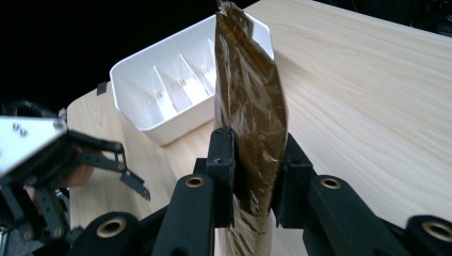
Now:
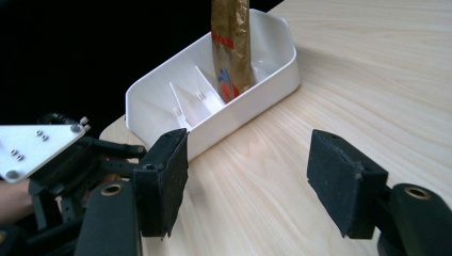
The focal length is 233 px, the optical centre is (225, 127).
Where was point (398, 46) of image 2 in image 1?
[352, 63]
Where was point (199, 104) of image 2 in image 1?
[179, 89]
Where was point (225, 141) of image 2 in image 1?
[204, 127]
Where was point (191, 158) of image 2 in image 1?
[171, 140]
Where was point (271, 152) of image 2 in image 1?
hidden
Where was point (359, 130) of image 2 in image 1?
[317, 129]
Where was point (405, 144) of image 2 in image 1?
[348, 143]
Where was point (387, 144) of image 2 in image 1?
[335, 142]
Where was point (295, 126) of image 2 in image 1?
hidden
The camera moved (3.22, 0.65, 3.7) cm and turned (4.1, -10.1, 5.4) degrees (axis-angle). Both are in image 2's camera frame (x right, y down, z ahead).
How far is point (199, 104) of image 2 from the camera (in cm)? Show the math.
In image 1: (179, 89)
Lens distortion: small
With the camera's turn undone = (179, 89) rotated by (-4.1, 10.1, -5.4) degrees = (218, 109)
Parallax in x = 218 − 199 = 19 px
Pixels from centre = 218 − 225 = -7 px
Depth = (focal length × move right − pixels from centre × move ahead) / parallax = (233 × 3.22 − (-7) × 3.7) / 19 = (750.26 − (-25.9)) / 19 = 776.16 / 19 = 40.9 cm
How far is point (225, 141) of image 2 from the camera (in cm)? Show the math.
In image 1: (204, 127)
Lens distortion: small
With the camera's turn undone = (204, 127) rotated by (-4.1, 10.1, -5.4) degrees = (246, 144)
Parallax in x = 246 − 225 = 21 px
Pixels from centre = 246 − 225 = 21 px
Depth = (focal length × move right − pixels from centre × move ahead) / parallax = (233 × 3.22 − 21 × 3.7) / 21 = (750.26 − 77.7) / 21 = 672.56 / 21 = 32.0 cm
